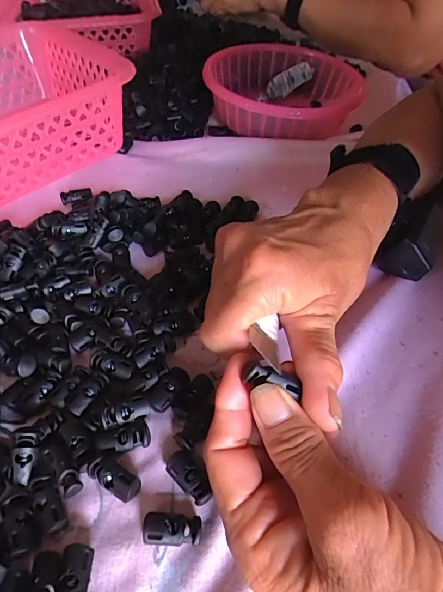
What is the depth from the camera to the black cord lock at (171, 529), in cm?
18.9
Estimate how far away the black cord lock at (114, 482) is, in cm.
20.1
